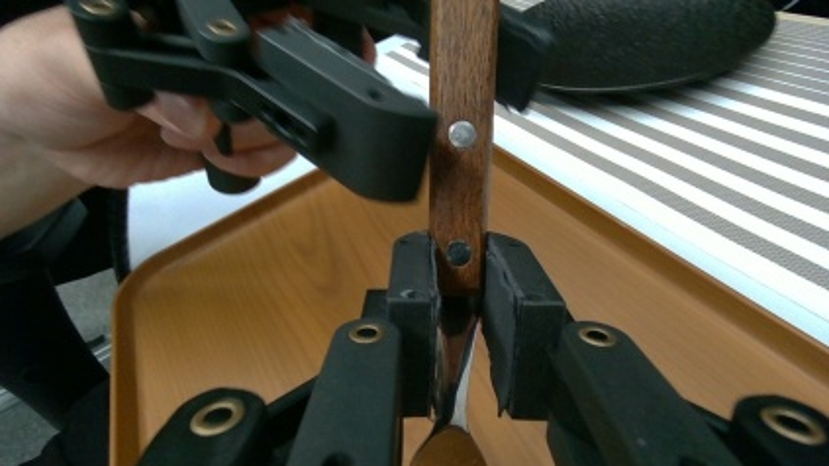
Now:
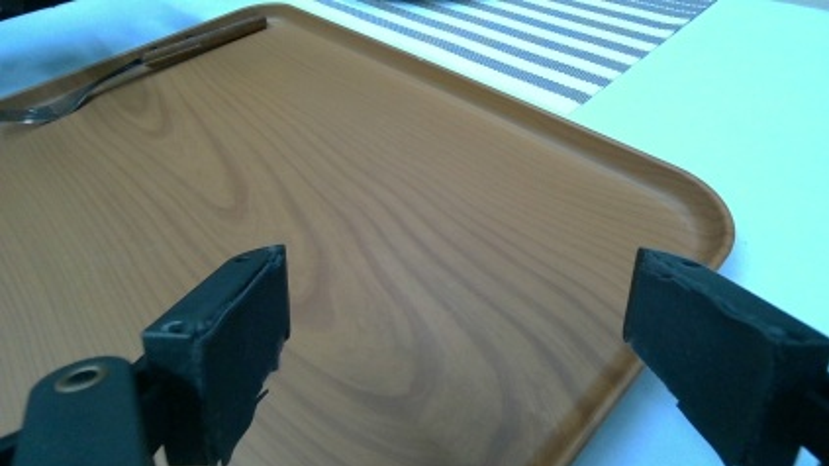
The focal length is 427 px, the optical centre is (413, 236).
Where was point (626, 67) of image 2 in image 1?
out of view
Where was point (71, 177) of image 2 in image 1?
[251, 338]
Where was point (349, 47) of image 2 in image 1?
[524, 183]
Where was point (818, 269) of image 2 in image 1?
out of view
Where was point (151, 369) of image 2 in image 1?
on the gripper
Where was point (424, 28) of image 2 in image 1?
[609, 153]
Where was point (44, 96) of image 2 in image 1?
[228, 227]
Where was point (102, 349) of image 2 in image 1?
out of view
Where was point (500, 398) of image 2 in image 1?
out of view
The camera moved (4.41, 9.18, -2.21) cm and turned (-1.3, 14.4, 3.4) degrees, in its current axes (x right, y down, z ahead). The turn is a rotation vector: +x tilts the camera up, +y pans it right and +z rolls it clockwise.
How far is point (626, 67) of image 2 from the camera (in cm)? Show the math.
Same point in image 1: out of view, so can't triangulate
Depth ≈ 26.0 cm
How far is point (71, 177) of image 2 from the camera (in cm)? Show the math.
Same point in image 1: (251, 338)
Lens distortion: small
Without the rotation = (251, 338) rotated by (1.3, -14.4, -3.4) degrees = (121, 356)
Parallax in y = 356 − 177 = 179 px
Pixels from centre = 356 − 236 = 120 px
Depth = (focal length × move down − pixels from centre × move ahead) ÷ parallax = (427 × 9.18 − 120 × (-2.21)) ÷ 179 = (3919.86 − (-265.2)) ÷ 179 = 4185.06 ÷ 179 = 23.4 cm
